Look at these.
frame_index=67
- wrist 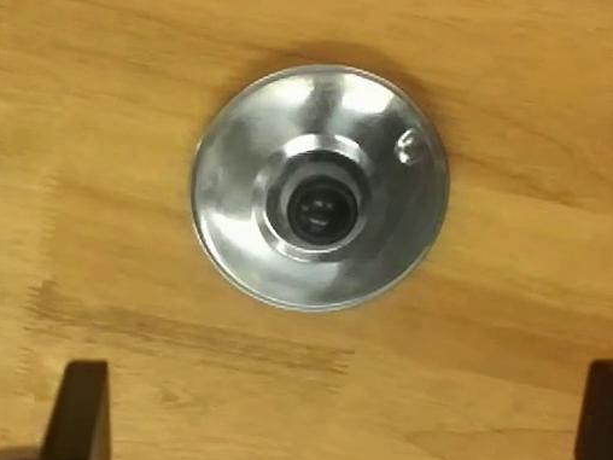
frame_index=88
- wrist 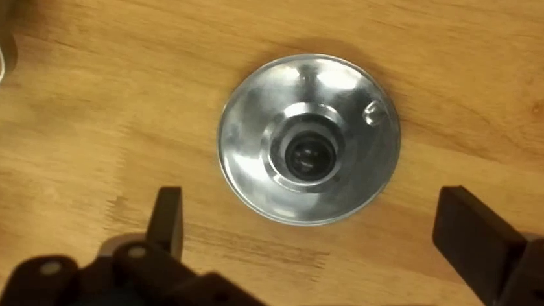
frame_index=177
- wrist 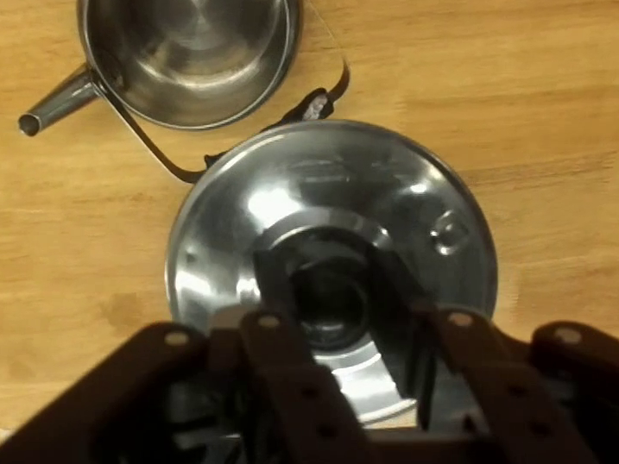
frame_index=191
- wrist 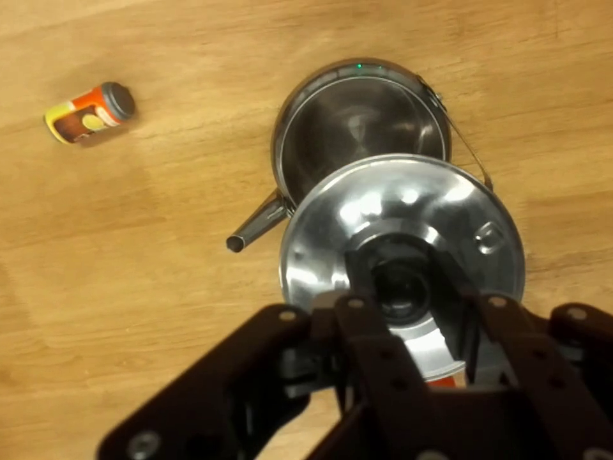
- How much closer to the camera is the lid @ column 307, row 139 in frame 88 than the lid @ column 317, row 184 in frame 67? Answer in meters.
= 0.079
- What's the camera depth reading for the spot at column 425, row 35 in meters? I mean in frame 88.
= 0.244
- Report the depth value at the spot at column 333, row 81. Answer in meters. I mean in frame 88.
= 0.242
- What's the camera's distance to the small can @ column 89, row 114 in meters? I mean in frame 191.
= 0.328
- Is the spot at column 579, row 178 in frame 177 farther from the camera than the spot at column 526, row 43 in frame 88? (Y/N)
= Y.
